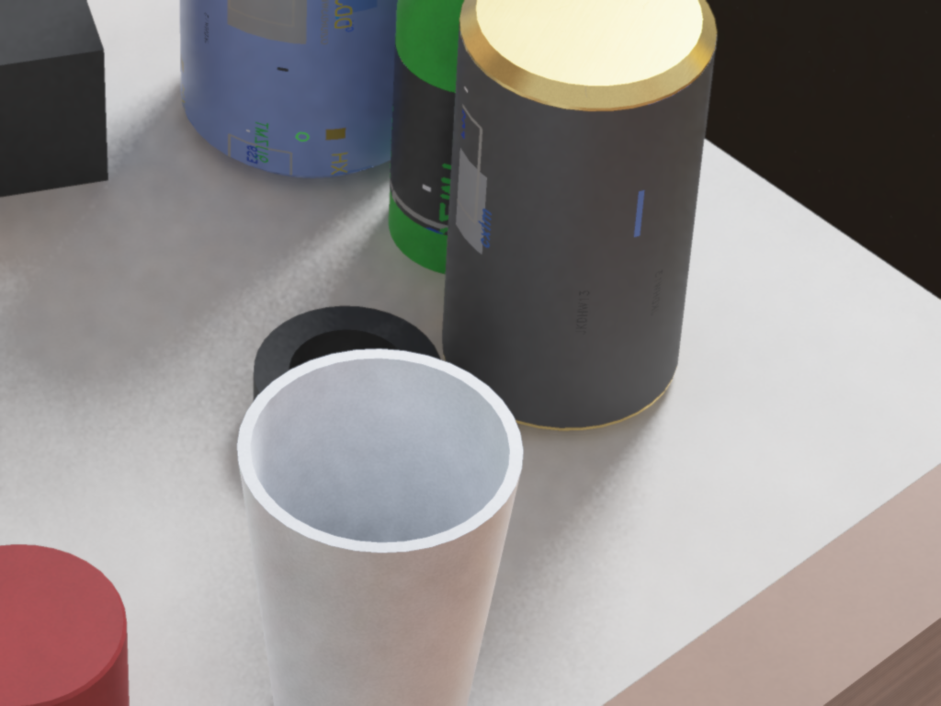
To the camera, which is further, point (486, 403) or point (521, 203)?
point (521, 203)

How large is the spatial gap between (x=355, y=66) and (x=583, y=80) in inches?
5.33

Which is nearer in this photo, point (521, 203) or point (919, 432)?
point (521, 203)

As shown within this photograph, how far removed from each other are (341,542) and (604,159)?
0.147 metres

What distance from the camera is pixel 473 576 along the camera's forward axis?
84.7 cm

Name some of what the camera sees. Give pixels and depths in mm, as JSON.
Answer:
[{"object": "cup", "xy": [377, 483], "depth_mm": 894}]

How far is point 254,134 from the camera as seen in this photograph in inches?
41.29

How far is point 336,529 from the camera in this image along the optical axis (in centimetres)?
90.0

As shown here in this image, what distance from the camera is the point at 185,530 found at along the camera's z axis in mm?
959

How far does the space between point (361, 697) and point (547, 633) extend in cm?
8.5

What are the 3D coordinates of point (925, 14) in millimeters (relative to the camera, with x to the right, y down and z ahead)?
(174, -130, 1391)

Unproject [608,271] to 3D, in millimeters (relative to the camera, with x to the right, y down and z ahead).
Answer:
(36, -21, 948)

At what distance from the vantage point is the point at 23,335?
1.010 m

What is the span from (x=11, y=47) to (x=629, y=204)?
199mm

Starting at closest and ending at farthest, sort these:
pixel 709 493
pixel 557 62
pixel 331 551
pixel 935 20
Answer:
pixel 331 551 → pixel 557 62 → pixel 709 493 → pixel 935 20

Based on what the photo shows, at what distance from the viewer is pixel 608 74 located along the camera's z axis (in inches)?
35.91

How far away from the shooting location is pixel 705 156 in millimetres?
1079

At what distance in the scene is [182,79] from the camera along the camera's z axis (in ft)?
3.507
